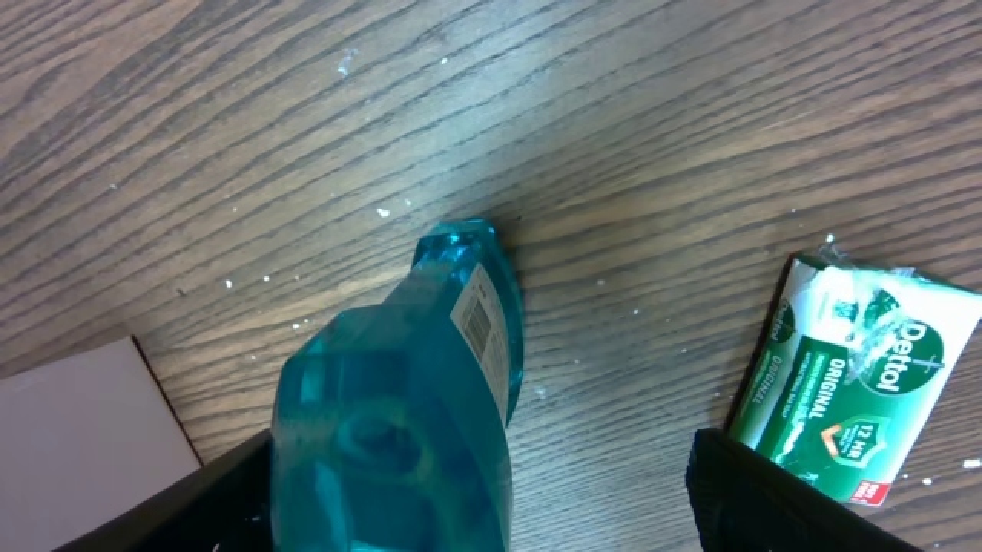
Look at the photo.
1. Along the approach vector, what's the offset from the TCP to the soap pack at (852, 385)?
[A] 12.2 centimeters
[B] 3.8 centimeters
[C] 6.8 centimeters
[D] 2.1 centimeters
C
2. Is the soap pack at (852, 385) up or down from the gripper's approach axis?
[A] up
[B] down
B
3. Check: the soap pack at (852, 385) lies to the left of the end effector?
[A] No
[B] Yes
A
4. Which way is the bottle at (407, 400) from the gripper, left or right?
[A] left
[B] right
A
